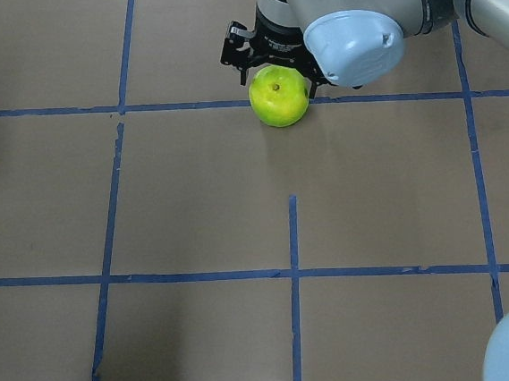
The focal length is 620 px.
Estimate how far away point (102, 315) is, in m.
0.775
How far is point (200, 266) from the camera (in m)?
0.795
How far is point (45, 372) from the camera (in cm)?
75.4
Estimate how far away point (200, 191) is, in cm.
83.6
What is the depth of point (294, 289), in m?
0.775
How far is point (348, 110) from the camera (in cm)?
87.1
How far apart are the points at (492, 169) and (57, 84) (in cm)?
62.4
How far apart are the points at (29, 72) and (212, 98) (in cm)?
28.1
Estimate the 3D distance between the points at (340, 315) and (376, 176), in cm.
18.4
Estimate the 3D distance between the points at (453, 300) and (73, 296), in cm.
47.4
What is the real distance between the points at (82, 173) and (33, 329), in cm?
20.7
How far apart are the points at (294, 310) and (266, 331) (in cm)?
4.2
